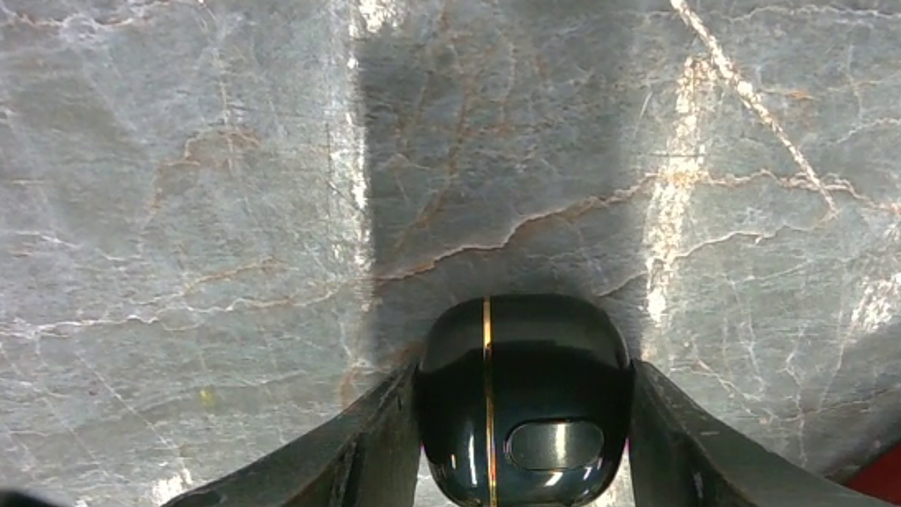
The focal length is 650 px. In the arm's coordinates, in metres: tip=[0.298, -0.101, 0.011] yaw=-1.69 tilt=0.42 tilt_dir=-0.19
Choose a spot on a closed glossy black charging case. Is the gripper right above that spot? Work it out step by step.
Closed glossy black charging case: at (533, 372)
Where the gripper would land: (525, 378)
Error right in the image ≈ 0.001 m
Error up in the image ≈ 0.014 m
Image right, in the arm's axes = (cos(yaw), sin(yaw)) = (cos(-1.69), sin(-1.69)) = (-0.119, -0.993)
Image up, in the arm's axes = (-sin(yaw), cos(yaw)) = (0.993, -0.119)
Move = error right * image right + error up * image up = 0.001 * (-0.119, -0.993) + 0.014 * (0.993, -0.119) = (0.014, -0.003) m
Target = tip + move = (0.298, -0.101) + (0.014, -0.003) = (0.312, -0.104) m
Length of the move = sqrt(0.014^2 + (-0.003)^2) = 0.014 m
Lined up (within 0.02 m)? 0.014 < 0.02, so yes
